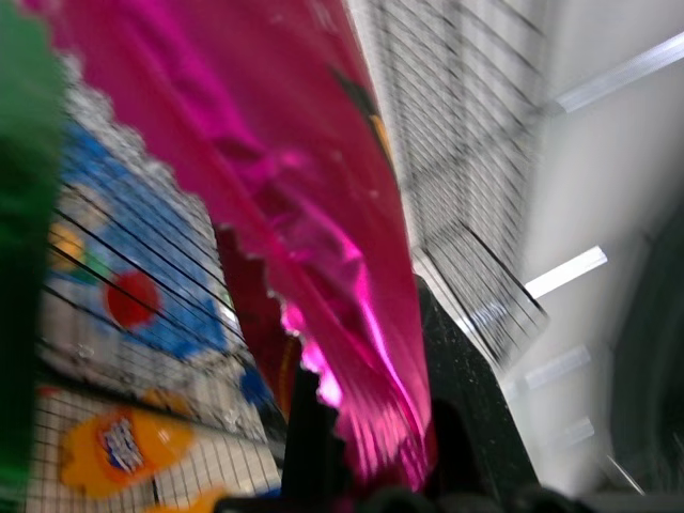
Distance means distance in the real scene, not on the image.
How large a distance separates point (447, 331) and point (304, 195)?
36 mm

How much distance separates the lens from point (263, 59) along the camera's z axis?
62 mm

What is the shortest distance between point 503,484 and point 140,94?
76 millimetres

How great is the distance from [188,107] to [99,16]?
1.6cm

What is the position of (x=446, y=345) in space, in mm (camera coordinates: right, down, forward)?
(18, 15, 72)

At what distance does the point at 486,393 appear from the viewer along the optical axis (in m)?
0.067

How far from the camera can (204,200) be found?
2.43 inches

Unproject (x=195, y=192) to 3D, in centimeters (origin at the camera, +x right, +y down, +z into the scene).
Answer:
(-2.2, -0.9, 6.2)

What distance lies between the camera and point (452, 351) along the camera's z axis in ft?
0.235

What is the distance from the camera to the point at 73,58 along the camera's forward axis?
0.190ft

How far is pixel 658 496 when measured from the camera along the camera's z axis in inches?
2.38

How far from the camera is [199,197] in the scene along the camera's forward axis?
62 mm

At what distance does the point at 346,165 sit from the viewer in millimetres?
66

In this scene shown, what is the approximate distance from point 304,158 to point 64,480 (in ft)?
1.233

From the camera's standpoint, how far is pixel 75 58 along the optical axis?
0.058m

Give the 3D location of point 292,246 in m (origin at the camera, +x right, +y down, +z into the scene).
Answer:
(-0.008, -0.002, 0.065)
